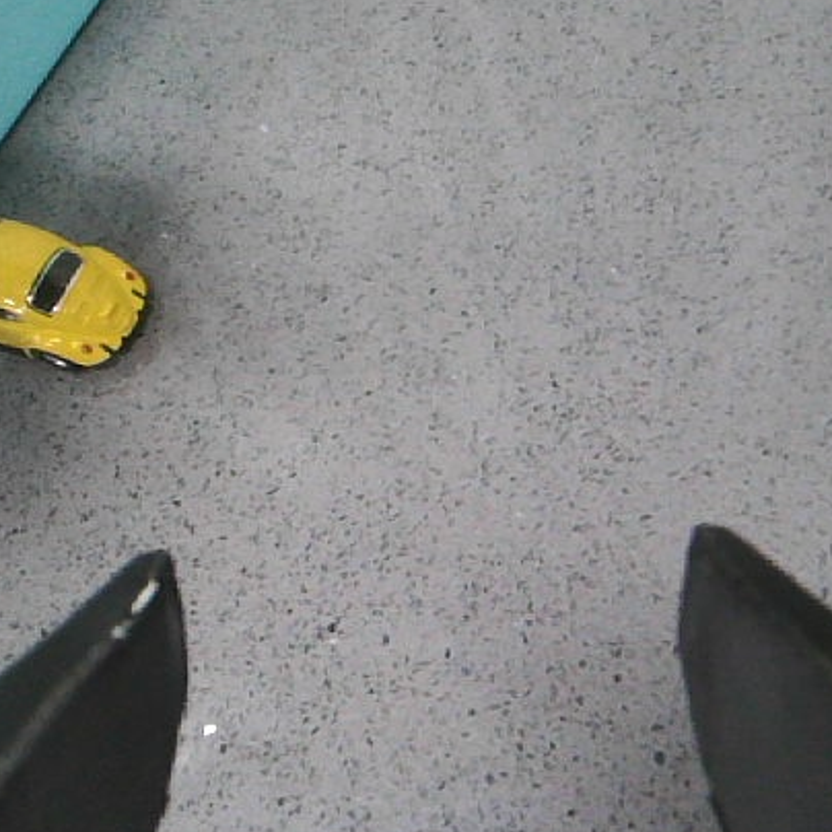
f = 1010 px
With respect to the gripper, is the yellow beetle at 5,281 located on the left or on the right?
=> left
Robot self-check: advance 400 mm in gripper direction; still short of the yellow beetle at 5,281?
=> No.
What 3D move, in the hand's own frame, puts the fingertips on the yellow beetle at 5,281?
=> Left: 156 mm, then down: 39 mm, then forward: 255 mm.
